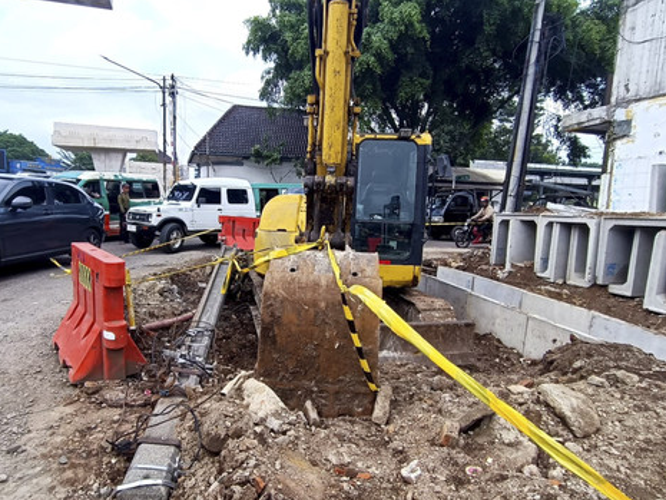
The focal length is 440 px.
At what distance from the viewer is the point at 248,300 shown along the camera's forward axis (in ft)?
21.6

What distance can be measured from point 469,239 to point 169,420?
1364 centimetres

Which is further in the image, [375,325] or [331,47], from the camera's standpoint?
[331,47]

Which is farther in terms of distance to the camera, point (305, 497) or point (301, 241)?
point (301, 241)

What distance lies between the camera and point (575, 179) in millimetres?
24623

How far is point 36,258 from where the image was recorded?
6.72 metres

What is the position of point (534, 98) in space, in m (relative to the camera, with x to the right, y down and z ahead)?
(4.83, -3.70, 11.08)

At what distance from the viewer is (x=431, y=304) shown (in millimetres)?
5336

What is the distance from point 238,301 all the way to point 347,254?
12.0ft

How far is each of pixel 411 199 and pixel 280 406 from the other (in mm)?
3327

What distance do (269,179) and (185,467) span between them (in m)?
22.8

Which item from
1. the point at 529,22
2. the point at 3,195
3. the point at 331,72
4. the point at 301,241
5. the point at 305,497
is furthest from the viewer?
the point at 529,22

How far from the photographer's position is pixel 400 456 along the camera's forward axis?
2.47 metres

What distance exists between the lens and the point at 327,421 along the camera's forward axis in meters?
2.86

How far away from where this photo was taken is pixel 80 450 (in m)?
2.45

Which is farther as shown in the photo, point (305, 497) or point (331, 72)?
point (331, 72)

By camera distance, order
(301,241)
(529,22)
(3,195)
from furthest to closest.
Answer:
(529,22) → (3,195) → (301,241)

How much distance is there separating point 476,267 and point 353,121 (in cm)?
426

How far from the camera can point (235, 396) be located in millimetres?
2765

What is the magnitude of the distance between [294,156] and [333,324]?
21.9 metres

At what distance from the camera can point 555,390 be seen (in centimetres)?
299

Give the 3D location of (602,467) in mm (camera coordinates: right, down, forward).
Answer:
(1345, 1098, 2425)

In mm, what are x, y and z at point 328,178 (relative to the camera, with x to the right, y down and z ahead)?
(-57, -723, 4378)
